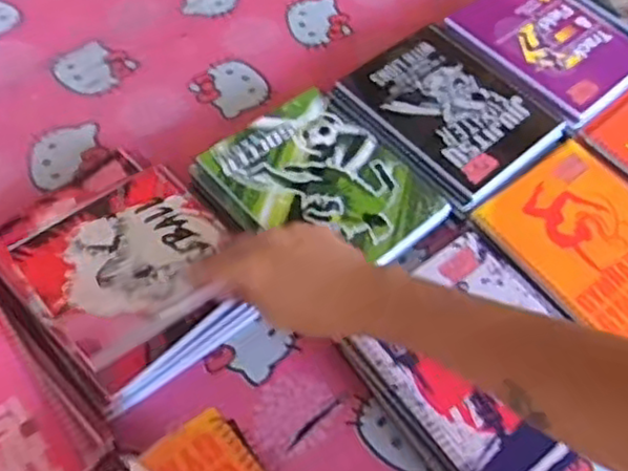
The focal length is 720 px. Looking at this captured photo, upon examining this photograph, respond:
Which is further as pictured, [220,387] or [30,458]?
[220,387]

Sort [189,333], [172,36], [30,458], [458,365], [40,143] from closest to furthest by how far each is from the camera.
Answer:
[458,365] → [30,458] → [189,333] → [40,143] → [172,36]

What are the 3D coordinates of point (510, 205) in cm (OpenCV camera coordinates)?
(18.9, -2.9, 67.1)

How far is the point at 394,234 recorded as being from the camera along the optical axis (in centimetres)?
65.3

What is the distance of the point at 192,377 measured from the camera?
63.1 cm

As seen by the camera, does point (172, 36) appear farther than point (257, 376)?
Yes

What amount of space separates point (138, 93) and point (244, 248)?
1.098ft

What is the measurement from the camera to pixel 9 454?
56.2 cm

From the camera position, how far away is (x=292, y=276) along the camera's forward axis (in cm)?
51.2

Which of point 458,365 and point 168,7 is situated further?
point 168,7

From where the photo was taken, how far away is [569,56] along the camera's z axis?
76.7 cm

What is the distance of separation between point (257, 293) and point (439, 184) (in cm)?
24.9

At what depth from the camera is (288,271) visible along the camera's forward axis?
1.688 ft

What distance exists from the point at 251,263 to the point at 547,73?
1.409 ft

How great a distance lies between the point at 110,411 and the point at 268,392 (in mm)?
122

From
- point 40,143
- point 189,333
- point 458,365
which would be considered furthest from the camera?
point 40,143

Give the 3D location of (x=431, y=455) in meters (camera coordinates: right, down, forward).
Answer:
(0.094, 0.172, 0.581)

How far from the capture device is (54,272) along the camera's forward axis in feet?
2.087

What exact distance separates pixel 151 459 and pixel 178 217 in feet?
0.801

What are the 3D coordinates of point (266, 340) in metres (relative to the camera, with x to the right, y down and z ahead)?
(-0.039, 0.088, 0.635)

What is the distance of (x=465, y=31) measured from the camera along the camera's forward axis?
787mm

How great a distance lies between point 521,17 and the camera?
0.807m

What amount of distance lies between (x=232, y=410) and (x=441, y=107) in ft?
1.173
